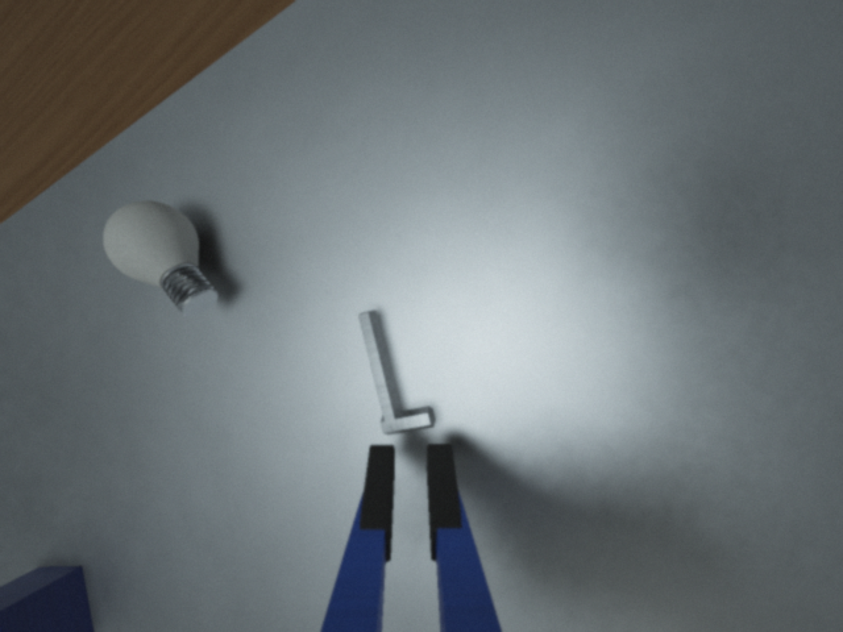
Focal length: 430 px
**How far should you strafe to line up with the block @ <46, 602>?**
left 158 mm

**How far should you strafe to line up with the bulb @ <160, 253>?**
left 85 mm

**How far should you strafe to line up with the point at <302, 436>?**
left 40 mm

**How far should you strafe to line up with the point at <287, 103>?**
left 43 mm

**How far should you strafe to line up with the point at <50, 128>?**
left 164 mm

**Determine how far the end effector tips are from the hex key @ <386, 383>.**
24 mm

